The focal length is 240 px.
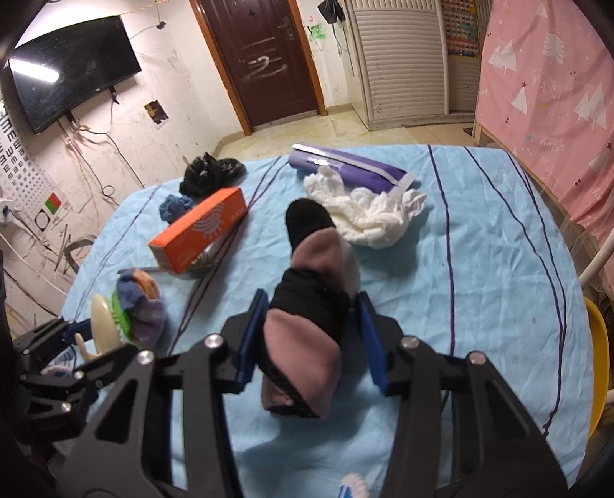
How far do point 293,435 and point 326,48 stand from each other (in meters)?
2.481

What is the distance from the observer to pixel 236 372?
0.066m

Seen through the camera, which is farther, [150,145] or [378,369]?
[150,145]

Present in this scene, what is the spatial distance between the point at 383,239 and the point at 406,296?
35mm

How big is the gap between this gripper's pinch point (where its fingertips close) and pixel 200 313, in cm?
8.2

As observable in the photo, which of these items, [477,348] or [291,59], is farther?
[291,59]

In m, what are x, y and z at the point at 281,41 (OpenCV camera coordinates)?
(-0.280, -1.886, 1.621)

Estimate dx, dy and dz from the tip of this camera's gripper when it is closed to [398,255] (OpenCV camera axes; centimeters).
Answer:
(5.4, -2.8, 1.2)

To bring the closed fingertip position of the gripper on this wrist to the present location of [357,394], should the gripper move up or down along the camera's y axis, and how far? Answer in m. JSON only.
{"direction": "down", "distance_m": 0.037}

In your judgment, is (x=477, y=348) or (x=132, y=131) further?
(x=132, y=131)

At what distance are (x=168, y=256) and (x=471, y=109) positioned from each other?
97.23 inches

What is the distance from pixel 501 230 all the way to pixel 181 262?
0.730 ft

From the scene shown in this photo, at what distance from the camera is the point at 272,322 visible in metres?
0.090

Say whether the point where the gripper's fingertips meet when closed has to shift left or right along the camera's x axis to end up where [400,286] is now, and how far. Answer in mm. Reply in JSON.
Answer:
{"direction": "right", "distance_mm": 50}

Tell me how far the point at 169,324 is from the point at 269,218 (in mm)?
118

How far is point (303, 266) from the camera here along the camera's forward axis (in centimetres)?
10.2

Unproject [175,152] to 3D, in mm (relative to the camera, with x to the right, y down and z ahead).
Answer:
(-1052, -696, 1528)

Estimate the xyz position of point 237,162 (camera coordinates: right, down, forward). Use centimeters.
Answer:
(-8.2, -8.7, 24.3)

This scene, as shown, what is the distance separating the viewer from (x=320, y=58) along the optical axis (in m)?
1.752

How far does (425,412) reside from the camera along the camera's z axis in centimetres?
4.6

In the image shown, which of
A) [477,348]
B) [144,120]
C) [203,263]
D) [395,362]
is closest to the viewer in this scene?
[395,362]

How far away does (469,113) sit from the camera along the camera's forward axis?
1.565 metres

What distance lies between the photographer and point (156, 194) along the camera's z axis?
29.4cm

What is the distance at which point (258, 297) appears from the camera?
0.357 feet

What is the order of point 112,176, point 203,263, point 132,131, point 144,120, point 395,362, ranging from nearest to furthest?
1. point 395,362
2. point 203,263
3. point 112,176
4. point 132,131
5. point 144,120

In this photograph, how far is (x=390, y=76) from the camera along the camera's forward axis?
139.9cm

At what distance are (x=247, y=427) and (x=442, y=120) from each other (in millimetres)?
2263
